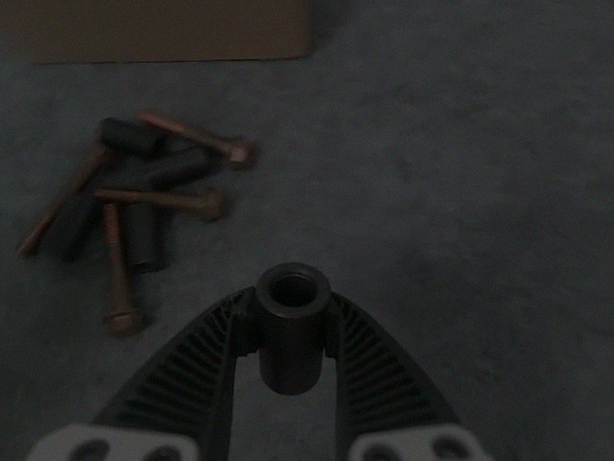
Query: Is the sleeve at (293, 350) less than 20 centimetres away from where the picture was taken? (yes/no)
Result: yes
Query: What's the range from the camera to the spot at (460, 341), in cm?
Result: 21.8 centimetres
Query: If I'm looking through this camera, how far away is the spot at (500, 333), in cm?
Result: 21.9 centimetres
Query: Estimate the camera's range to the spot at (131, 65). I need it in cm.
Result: 28.2 centimetres
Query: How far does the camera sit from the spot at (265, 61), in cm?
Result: 28.0 centimetres
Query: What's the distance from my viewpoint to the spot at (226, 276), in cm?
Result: 23.2 centimetres
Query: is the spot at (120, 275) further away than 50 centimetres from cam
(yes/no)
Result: no
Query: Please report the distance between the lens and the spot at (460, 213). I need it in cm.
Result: 24.1 centimetres
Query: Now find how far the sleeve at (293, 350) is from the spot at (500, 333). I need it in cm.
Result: 14.1 centimetres
